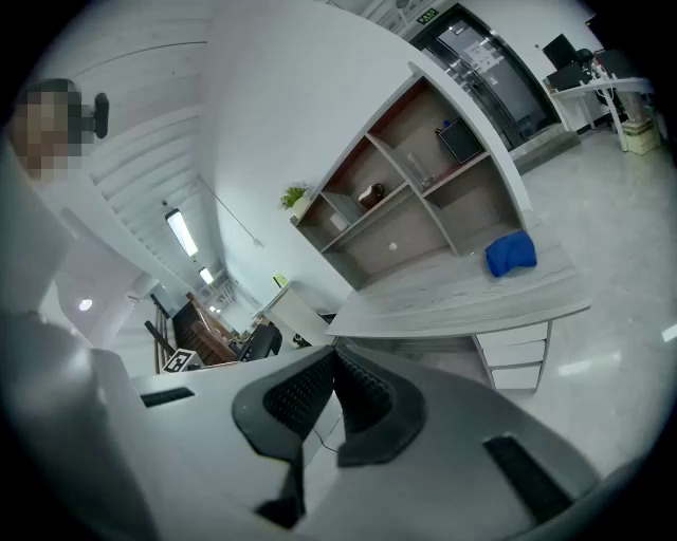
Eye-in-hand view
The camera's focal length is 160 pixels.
What's the distance to the point at (217, 252) from the camera position? Tell me briefly.
344.4 cm or so.
Tell me the distance between the point at (340, 122) and the point at (243, 208). Tell me briefly.
Roughly 135.3 cm in a straight line.
Depth reading at the point at (305, 303)? Tell me briefly.
Estimated at 161.0 cm.
If I'm looking through this camera, how far away is the point at (276, 204)? Tell me briefly.
Approximately 113.9 cm.
Distance, the point at (276, 204) to the point at (217, 252)? Tell me briefly.
Around 345.8 cm.
Does the camera see the point at (243, 208) from a shorter distance than the point at (422, 232)?
Nope
What's the distance from my viewpoint to the point at (437, 237)? Tell me briefly.
Roughly 65.1 cm.
